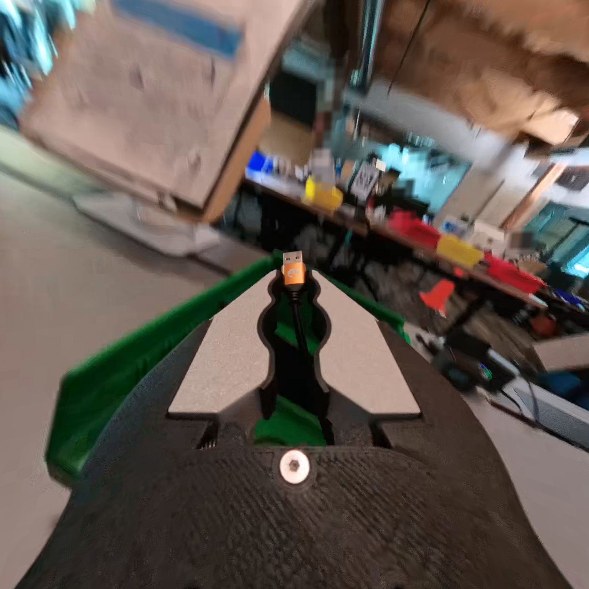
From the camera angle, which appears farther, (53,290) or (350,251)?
(350,251)

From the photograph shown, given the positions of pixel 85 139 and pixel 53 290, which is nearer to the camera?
pixel 53 290

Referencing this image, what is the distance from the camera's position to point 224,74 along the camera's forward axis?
1.204 ft

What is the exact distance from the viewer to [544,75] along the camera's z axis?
3.74m

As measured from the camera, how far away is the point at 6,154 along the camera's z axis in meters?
0.51

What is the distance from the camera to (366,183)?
2372 millimetres

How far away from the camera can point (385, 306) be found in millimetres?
2577

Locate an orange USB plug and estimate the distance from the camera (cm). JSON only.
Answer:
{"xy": [294, 274], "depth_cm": 13.7}

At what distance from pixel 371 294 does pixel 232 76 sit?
2.47 metres

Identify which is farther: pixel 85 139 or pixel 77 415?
pixel 85 139

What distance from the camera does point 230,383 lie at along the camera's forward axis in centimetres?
7.0

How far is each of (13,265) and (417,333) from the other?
694 millimetres

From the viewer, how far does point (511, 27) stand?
11.420 feet

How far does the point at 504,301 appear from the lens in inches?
64.50

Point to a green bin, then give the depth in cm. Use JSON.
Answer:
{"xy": [133, 344], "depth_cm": 15.5}

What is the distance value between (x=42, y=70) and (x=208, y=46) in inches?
9.88

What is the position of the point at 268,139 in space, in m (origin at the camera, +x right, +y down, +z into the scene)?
(-0.160, -0.955, 1.522)

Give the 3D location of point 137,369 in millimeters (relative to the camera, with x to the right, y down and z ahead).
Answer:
(-107, 51, 168)

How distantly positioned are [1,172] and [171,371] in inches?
25.66
